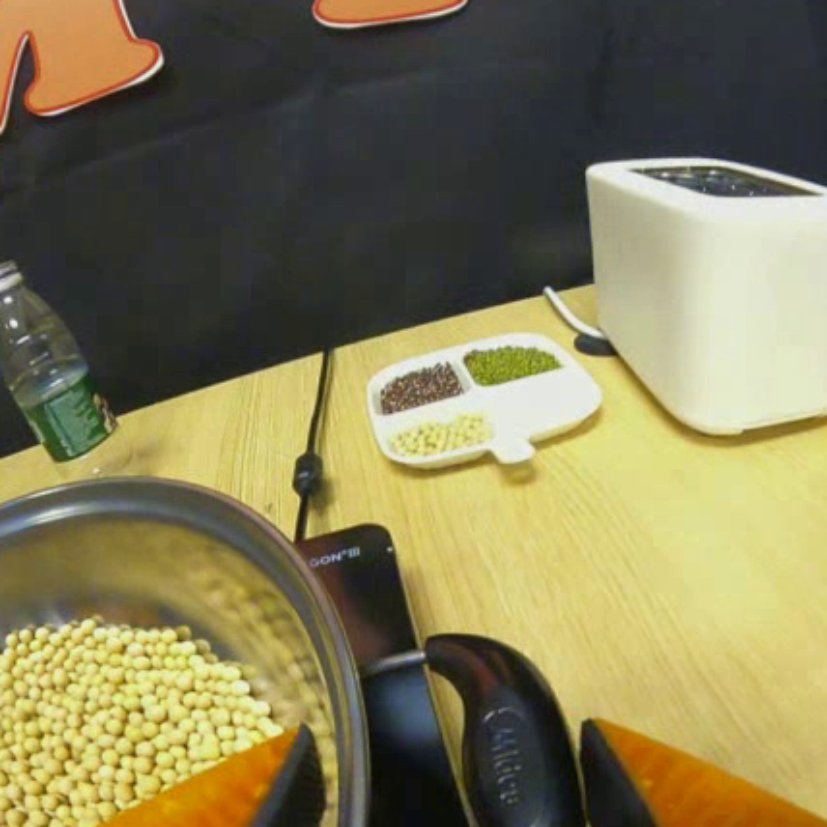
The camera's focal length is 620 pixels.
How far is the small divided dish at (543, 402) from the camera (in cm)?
43.6
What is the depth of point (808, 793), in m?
0.167
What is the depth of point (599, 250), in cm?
43.0
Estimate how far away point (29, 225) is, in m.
0.516
